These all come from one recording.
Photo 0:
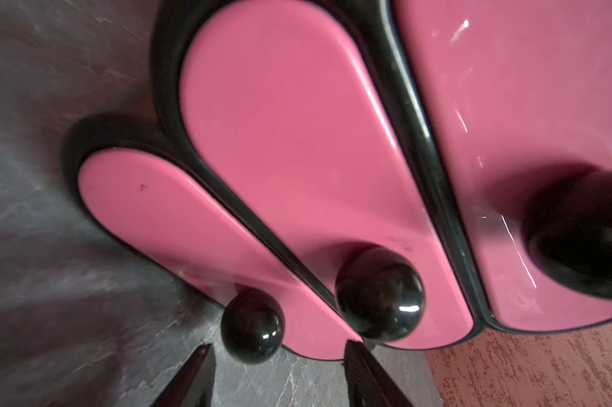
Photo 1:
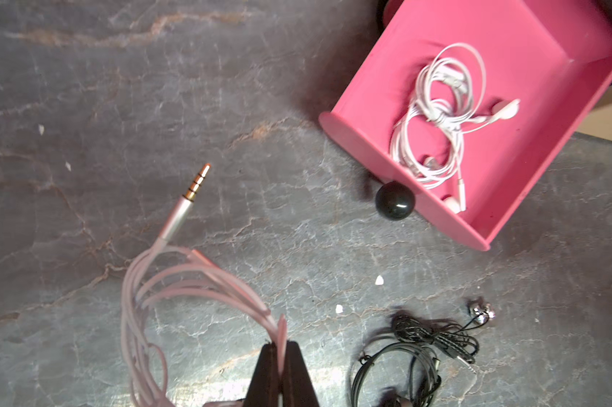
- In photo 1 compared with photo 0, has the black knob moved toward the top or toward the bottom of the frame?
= toward the top
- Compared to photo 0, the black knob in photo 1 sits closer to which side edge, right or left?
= right
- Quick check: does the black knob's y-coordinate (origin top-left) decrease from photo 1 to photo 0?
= no
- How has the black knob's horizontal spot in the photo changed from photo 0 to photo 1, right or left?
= right
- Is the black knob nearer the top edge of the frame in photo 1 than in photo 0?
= yes
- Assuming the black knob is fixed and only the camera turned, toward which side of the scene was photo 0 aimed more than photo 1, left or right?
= right
